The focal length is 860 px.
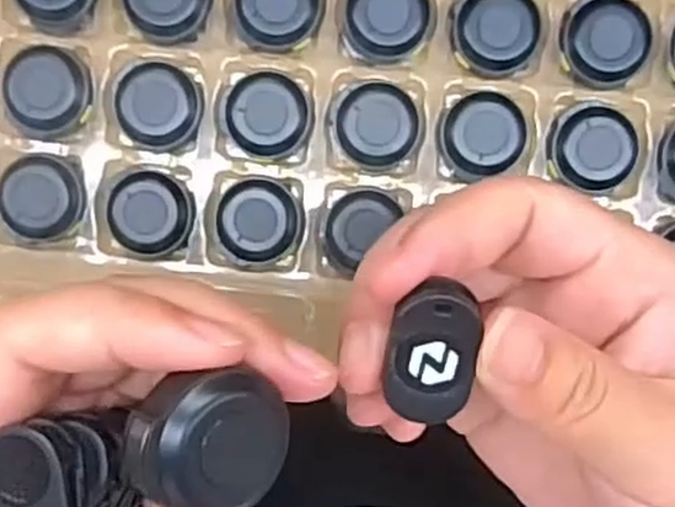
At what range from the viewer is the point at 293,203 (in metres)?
0.295

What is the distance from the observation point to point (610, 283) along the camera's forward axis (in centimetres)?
18.7

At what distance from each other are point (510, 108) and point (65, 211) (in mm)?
155

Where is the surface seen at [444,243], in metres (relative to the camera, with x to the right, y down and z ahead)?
(0.021, -0.002, 0.171)

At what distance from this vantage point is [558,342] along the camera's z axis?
0.557 ft

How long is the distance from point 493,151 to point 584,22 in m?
0.052

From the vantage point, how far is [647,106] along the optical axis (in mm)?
291

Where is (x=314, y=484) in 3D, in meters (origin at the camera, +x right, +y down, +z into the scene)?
(-0.011, 0.115, 0.418)

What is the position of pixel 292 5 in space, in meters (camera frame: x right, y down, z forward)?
(-0.015, -0.082, 0.292)

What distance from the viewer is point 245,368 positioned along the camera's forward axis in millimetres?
163

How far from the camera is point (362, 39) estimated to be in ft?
0.967

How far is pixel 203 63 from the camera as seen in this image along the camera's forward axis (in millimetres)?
294

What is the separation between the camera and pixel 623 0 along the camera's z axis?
0.959ft

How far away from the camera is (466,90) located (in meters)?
0.294
